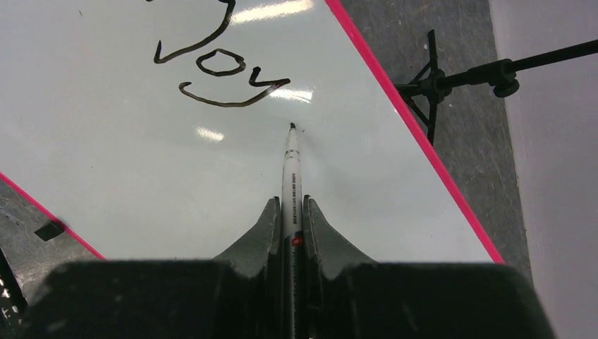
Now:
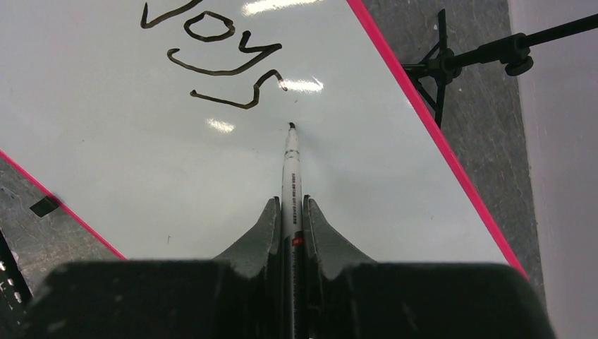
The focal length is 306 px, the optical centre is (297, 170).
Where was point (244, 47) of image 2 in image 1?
[254, 81]
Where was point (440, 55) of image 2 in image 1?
[432, 75]
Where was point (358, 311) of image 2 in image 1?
on the gripper
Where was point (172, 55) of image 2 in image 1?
[184, 88]
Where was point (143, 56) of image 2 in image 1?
[155, 88]
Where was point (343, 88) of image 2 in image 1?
[347, 119]
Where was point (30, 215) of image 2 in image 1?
[35, 240]
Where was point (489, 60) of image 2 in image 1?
[478, 82]
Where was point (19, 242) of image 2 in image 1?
[24, 269]
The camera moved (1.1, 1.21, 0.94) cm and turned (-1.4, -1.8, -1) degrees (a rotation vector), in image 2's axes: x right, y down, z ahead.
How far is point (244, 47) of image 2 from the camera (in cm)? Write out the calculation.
Same point in image 1: (254, 81)
Lens distortion: small
Corrected for the turn = (254, 81) rotated by (1.4, 1.8, 1) degrees = (265, 73)
Disparity in y = 73 − 47 = 26 px
Pixels from centre = 73 − 170 = -97 px
Depth = (focal length × move down − pixels from centre × move ahead) ÷ disparity = (306 × 1.21 − (-97) × 0.94) ÷ 26 = (370.26 − (-91.18)) ÷ 26 = 461.44 ÷ 26 = 17.7 cm
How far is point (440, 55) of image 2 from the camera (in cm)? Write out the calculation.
Same point in image 1: (432, 75)
Lens distortion: small
Corrected for the turn = (432, 75) rotated by (1.4, 1.8, 1) degrees = (447, 68)
Disparity in y = 68 − 55 = 13 px
Pixels from centre = 68 − 170 = -102 px
Depth = (focal length × move down − pixels from centre × move ahead) ÷ disparity = (306 × 1.21 − (-102) × 0.94) ÷ 13 = (370.26 − (-95.88)) ÷ 13 = 466.14 ÷ 13 = 35.9 cm
